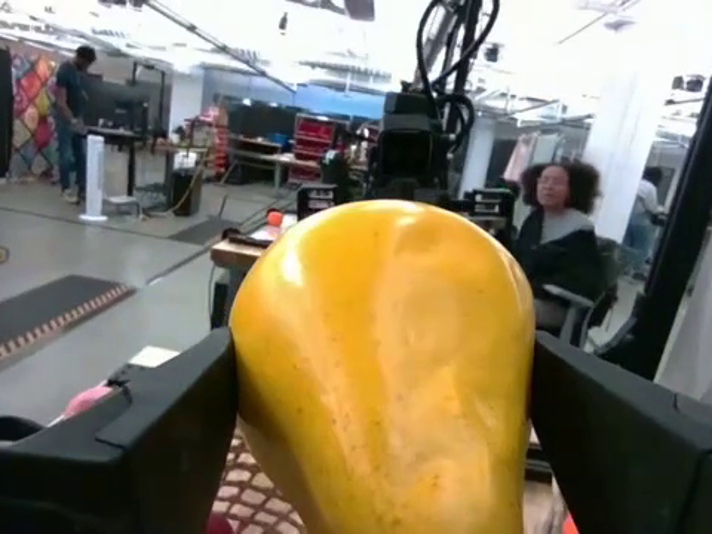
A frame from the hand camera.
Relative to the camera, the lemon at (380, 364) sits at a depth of 8.5 cm.
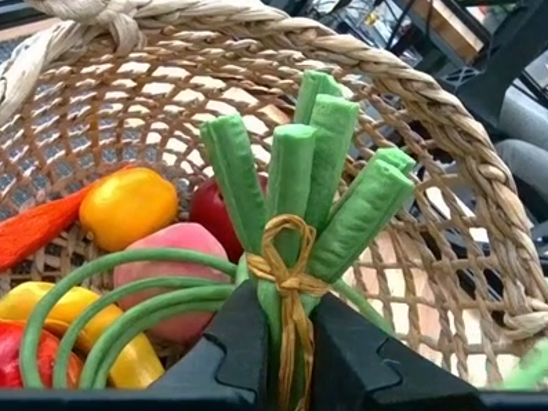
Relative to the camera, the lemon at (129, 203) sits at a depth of 28.8 cm.
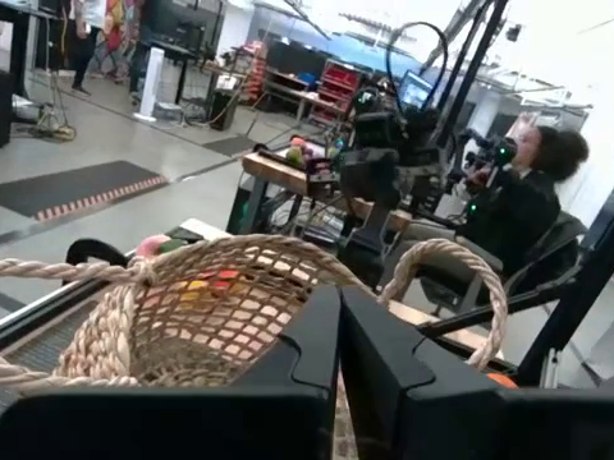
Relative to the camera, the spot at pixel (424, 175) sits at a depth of 57.8 cm.
